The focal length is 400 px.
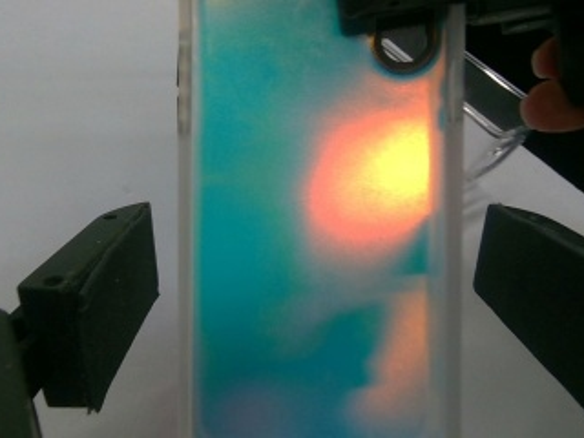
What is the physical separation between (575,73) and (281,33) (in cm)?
11.1

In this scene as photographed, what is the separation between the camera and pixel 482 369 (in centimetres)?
20.7

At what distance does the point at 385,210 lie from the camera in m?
0.091

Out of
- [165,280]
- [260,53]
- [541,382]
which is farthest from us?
[541,382]

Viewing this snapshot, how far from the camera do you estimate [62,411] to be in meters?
0.126

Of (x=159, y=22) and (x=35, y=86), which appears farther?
(x=159, y=22)

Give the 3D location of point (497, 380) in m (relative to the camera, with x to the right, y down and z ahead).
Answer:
(0.105, 0.083, 0.206)

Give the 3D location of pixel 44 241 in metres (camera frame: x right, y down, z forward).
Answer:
(-0.104, 0.010, 0.162)

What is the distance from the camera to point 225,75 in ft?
0.360

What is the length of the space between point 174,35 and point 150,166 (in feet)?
0.513

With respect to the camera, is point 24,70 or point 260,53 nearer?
point 260,53

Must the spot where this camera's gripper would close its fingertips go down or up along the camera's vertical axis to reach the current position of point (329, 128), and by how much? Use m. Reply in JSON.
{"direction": "up", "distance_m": 0.027}

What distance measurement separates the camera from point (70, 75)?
0.778ft

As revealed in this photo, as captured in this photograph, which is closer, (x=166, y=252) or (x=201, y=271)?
(x=201, y=271)

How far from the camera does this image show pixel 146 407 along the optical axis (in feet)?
0.451

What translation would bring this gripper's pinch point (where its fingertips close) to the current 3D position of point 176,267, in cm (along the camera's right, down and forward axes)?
(-5.8, 2.0, 6.6)

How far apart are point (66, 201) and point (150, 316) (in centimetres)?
7.0

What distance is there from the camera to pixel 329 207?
104 mm

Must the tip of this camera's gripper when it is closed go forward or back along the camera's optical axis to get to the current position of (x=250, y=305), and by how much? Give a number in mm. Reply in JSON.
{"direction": "back", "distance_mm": 23}

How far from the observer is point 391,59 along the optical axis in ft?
0.359

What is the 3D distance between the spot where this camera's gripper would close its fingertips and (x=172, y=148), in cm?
14.4

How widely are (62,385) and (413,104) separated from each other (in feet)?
0.306

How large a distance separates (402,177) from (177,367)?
4.42 inches

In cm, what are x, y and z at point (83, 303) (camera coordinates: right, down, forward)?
(-3.4, 1.4, 6.4)

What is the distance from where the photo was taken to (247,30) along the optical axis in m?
0.110

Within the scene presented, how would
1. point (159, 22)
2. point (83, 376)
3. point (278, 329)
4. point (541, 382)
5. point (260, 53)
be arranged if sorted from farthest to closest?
point (159, 22) → point (541, 382) → point (260, 53) → point (278, 329) → point (83, 376)

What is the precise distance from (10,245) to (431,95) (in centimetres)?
16.5
